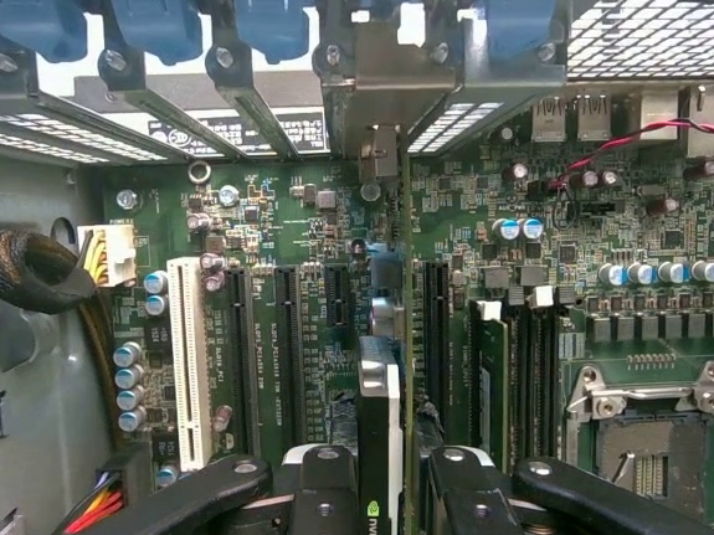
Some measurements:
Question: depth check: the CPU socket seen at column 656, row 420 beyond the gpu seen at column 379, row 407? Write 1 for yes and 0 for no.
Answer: 1

